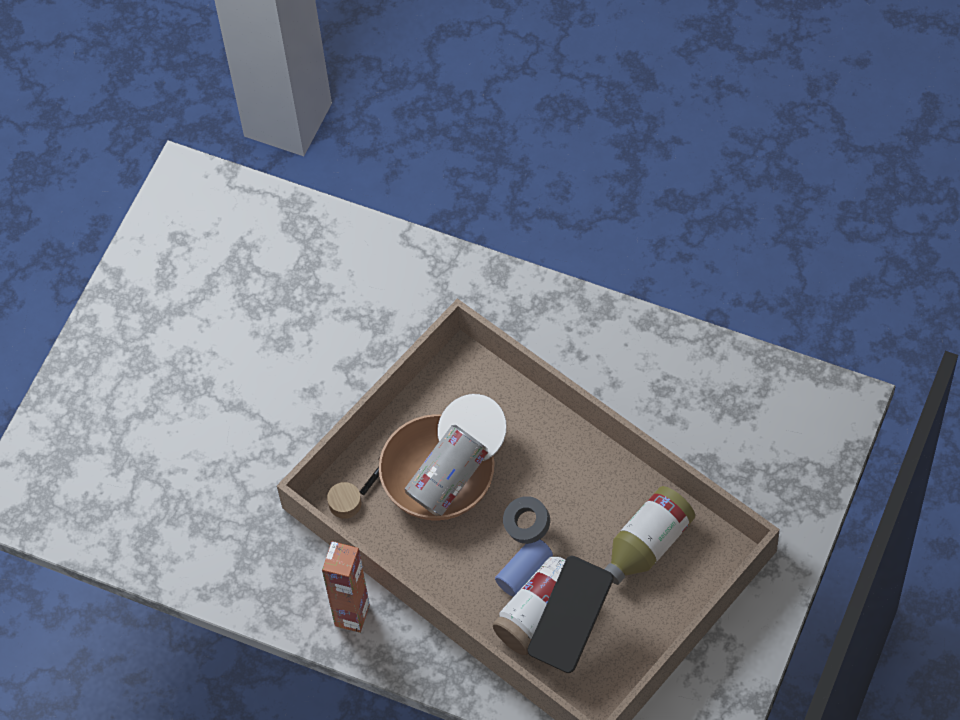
What margin of depth does the spot at (887, 34) have over the spot at (837, 417)? Roughly is fine. -> approximately 129 centimetres
What margin of depth does the spot at (364, 137) have over the phone @ (570, 614)? Roughly is fine. -> approximately 145 centimetres
What margin of depth does the spot at (393, 91) have over the cylinder @ (344, 500)? Roughly is fine. -> approximately 133 centimetres
What's the camera's distance to the spot at (821, 609)? Roughly is fine. -> approximately 462 centimetres
Say the depth of the spot at (710, 490). Roughly is fine. -> approximately 379 centimetres
